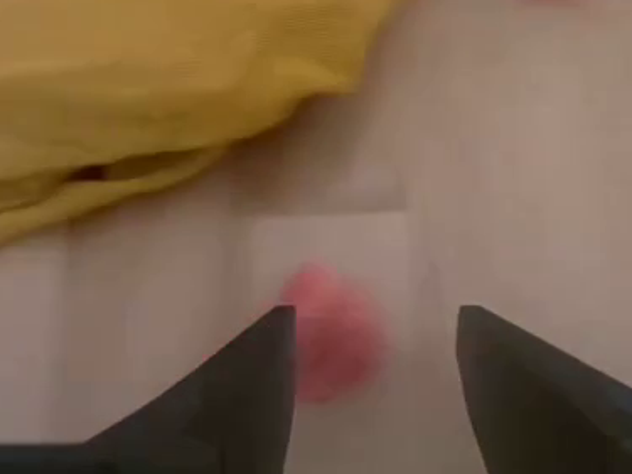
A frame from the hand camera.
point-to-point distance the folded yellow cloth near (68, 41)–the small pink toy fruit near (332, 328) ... 3.5 inches
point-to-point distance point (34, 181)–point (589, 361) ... 5.7 inches
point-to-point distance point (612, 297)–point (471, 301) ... 1.4 inches
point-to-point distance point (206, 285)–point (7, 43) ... 2.9 inches
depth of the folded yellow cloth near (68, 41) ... 4.9 inches
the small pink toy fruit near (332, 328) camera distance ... 4.9 inches
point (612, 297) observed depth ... 5.2 inches
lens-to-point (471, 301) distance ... 5.4 inches
